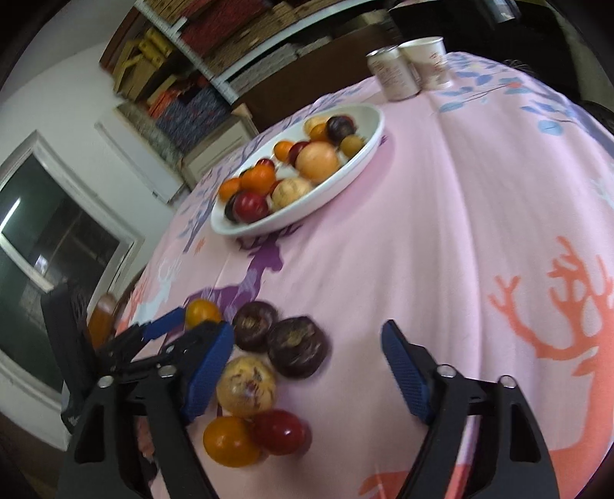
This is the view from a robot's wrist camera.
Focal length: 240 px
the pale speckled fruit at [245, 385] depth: 120 mm
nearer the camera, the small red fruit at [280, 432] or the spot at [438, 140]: the small red fruit at [280, 432]
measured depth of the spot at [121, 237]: 1111 mm
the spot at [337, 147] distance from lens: 266 mm
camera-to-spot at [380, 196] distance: 191 mm
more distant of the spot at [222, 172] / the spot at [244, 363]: the spot at [222, 172]
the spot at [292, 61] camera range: 842 mm
